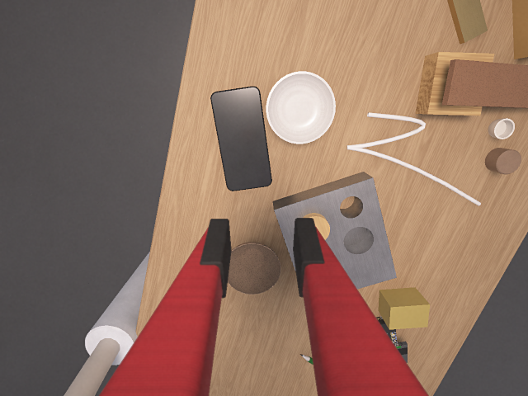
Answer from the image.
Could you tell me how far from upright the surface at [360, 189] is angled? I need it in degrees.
90 degrees
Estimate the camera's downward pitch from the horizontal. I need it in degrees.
73 degrees
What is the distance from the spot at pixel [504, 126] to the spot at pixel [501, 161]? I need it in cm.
5.5 centimetres
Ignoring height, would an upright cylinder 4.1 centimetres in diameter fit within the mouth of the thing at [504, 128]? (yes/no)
no
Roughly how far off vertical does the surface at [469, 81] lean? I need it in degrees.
75 degrees
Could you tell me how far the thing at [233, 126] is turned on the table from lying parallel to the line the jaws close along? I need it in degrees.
82 degrees
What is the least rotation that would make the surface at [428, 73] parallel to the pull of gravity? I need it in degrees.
0 degrees
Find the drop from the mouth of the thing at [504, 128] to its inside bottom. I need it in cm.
1.2 centimetres
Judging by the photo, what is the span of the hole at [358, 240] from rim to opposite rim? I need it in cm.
4.7 centimetres
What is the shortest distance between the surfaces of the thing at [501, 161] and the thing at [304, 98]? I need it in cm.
25.7 centimetres
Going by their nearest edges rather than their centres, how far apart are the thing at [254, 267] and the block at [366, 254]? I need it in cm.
1.9 centimetres
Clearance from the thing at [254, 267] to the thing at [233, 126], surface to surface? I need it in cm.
8.4 centimetres
